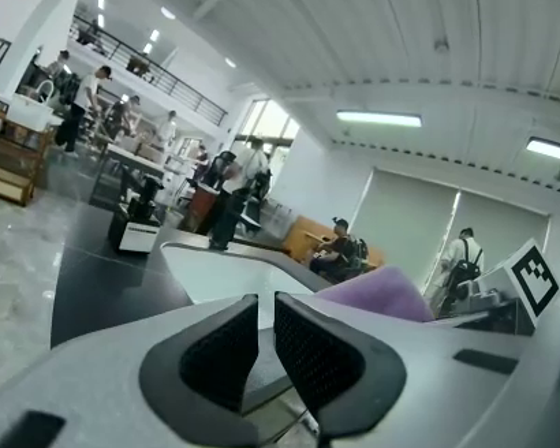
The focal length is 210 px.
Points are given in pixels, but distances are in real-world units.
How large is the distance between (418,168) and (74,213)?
15.001 feet

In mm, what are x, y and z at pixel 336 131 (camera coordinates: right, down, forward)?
(1248, -1948, 4114)

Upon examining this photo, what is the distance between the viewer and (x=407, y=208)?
3706 mm

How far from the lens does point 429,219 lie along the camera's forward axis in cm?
343.4

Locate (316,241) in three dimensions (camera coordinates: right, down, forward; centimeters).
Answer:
(71.1, 34.1, 409.1)

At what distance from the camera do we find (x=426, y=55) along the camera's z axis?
142.0 centimetres

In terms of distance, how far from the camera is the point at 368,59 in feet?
6.072

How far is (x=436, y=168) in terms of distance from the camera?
10.883ft

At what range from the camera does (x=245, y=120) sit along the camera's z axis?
550.2 cm

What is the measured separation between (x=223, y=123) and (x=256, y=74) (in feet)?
10.694

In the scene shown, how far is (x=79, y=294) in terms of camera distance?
172 mm

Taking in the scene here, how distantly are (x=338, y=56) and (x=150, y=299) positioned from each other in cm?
289.6

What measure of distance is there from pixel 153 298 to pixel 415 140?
403.2 cm

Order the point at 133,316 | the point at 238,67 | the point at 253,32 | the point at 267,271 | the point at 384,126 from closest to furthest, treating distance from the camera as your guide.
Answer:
the point at 133,316 → the point at 267,271 → the point at 253,32 → the point at 238,67 → the point at 384,126

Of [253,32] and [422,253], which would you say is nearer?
[253,32]

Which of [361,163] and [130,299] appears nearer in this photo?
[130,299]

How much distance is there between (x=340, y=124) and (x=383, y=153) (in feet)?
3.649

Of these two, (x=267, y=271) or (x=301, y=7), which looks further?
(x=301, y=7)

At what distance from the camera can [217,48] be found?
87.54 inches

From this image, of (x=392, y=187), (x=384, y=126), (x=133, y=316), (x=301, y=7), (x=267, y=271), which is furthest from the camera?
(x=392, y=187)

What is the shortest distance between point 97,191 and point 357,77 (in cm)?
355.7

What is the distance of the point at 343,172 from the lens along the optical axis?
4.505m

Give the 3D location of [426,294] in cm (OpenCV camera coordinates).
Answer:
(253.8, 127.6, 321.6)
